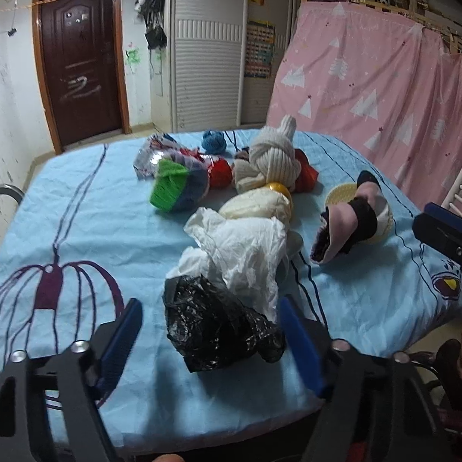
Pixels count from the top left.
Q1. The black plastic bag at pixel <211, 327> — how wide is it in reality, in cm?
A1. I'd put it at 4.5 cm.

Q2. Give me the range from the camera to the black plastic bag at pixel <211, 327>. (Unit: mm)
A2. The depth is 94 mm.

